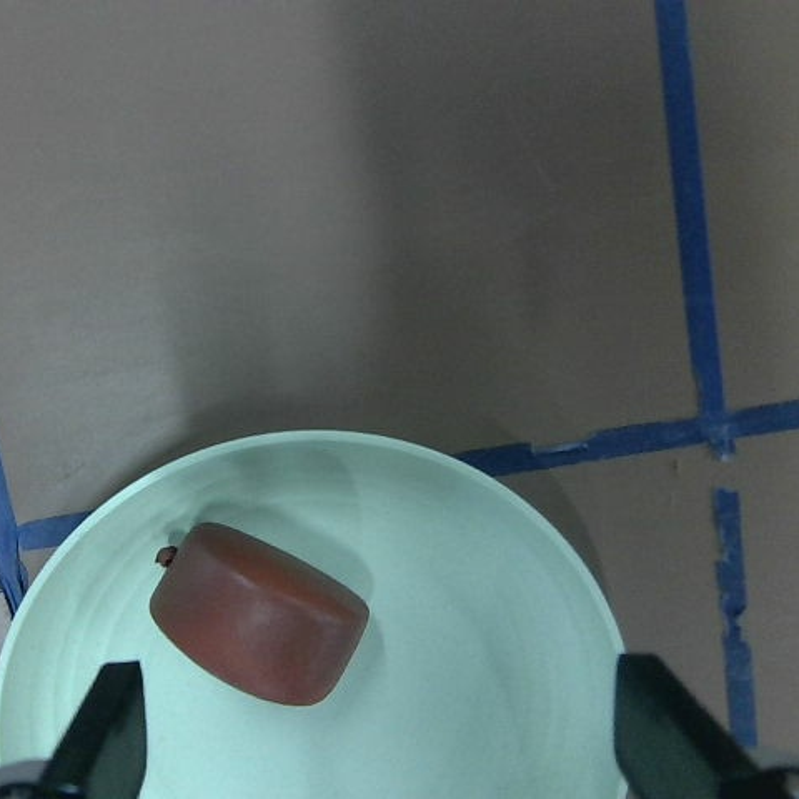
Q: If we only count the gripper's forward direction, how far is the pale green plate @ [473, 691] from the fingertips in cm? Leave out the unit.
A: 9.3
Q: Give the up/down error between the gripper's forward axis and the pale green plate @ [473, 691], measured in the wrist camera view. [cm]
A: down 5.0
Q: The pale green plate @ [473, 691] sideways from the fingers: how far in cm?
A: right 4.0
